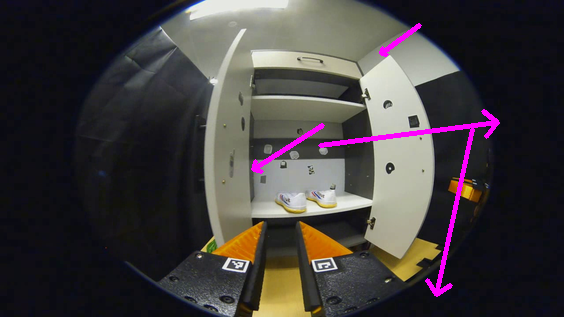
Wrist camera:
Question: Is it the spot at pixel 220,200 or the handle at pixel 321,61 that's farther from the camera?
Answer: handle at pixel 321,61

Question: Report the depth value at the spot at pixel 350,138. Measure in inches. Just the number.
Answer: 25.0

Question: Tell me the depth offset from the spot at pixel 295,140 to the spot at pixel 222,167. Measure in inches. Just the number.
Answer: -19.6

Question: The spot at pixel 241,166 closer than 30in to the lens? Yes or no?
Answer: yes

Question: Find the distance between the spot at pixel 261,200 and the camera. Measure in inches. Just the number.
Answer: 23.0

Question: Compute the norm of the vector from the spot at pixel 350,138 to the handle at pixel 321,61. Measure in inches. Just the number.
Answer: 17.3

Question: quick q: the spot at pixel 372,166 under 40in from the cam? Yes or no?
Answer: yes

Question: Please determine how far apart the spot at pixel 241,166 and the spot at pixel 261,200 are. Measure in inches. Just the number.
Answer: 12.4

